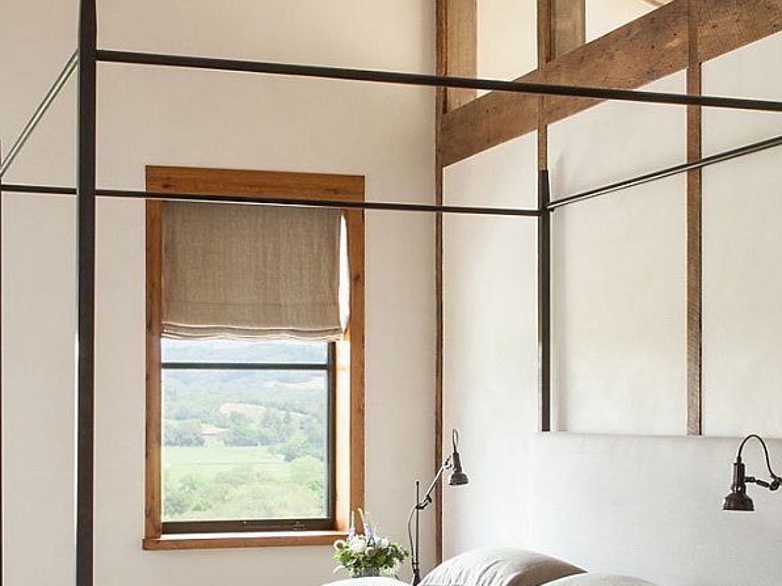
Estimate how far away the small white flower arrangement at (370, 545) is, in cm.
590.6
